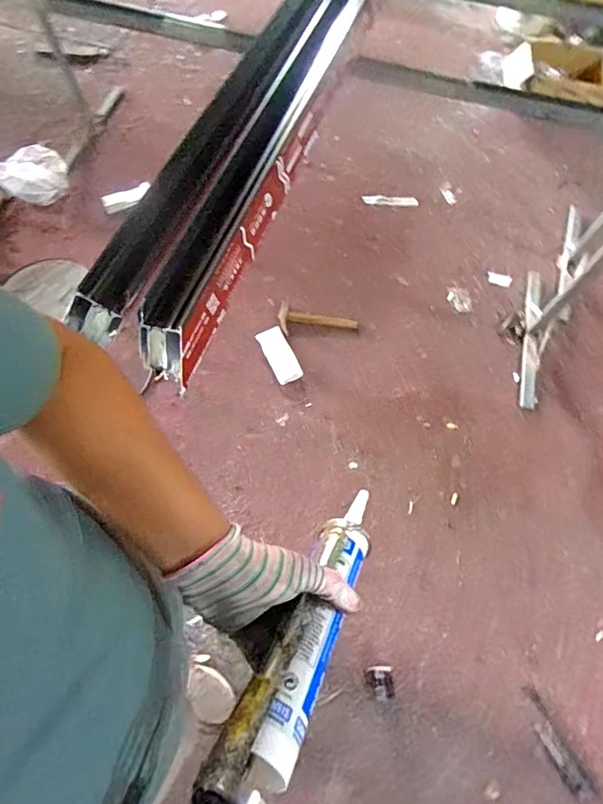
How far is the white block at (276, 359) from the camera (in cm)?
171.5
